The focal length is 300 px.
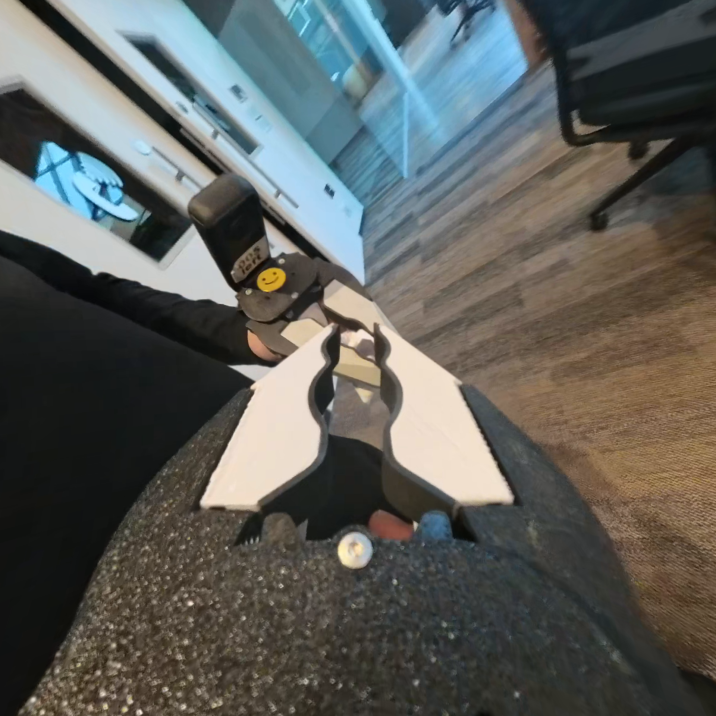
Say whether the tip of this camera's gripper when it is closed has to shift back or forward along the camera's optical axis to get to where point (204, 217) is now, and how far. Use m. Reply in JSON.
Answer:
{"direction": "forward", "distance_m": 0.031}

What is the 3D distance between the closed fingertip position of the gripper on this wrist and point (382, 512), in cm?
25.7

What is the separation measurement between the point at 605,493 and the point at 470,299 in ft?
3.26

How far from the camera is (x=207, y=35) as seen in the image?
2454 millimetres

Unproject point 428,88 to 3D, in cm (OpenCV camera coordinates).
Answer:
(103.3, -395.8, 441.3)

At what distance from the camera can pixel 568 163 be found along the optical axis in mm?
1540

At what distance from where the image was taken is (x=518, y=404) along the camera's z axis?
108.8 cm

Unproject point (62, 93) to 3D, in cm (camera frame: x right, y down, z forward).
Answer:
(-136.6, -122.0, 138.7)

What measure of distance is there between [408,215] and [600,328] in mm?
2002

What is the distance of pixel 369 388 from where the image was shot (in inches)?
9.89

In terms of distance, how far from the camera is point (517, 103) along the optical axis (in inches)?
88.29

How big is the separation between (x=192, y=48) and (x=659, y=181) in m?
3.03

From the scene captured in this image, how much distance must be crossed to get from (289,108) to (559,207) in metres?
2.70

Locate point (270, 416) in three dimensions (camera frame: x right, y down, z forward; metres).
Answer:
(-0.025, 0.016, 0.084)

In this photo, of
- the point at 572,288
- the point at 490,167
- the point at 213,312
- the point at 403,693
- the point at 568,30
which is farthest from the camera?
the point at 490,167

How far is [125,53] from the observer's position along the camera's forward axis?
1.56 m

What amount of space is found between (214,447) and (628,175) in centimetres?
182.9

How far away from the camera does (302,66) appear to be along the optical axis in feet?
8.67

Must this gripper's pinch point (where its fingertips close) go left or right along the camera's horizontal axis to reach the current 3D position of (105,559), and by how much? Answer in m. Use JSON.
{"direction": "left", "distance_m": 0.045}

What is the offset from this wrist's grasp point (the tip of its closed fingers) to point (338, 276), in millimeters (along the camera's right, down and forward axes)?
(-16, -55, 102)

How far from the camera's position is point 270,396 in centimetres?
9.1

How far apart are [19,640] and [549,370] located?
1.26m

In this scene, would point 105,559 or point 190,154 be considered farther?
point 190,154

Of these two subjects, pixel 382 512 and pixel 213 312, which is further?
pixel 213 312

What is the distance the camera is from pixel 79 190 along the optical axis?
1.29m

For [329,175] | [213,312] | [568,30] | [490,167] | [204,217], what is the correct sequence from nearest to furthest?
1. [204,217]
2. [213,312]
3. [568,30]
4. [490,167]
5. [329,175]

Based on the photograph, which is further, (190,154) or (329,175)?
(329,175)
